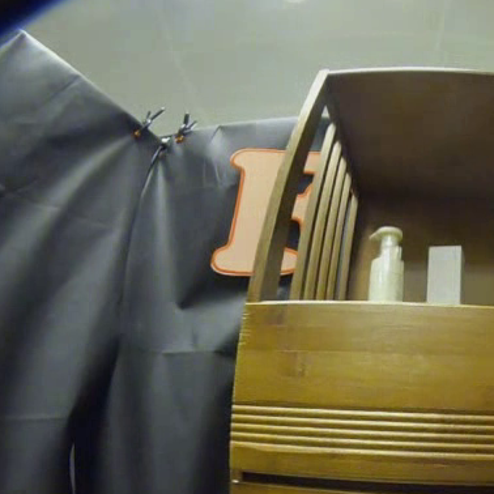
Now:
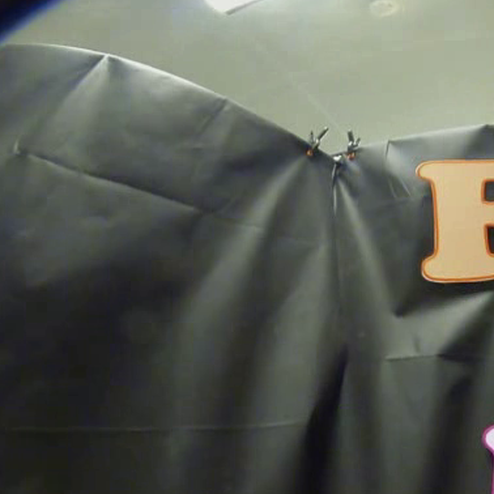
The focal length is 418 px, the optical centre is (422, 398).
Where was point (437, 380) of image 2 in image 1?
[210, 379]
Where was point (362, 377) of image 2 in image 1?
[134, 371]
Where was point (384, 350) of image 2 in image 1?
[161, 344]
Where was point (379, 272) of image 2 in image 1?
[171, 261]
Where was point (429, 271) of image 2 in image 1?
[218, 262]
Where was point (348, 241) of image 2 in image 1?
[146, 226]
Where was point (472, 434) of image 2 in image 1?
hidden
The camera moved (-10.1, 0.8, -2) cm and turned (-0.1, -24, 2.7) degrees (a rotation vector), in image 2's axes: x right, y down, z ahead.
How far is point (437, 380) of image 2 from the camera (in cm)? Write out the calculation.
Match in image 1: (210, 379)
Lens distortion: too large to triangulate
Depth ~ 79.2 cm
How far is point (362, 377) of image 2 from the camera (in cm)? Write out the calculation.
Match in image 1: (134, 371)
Lens distortion: too large to triangulate
Depth ~ 79.1 cm
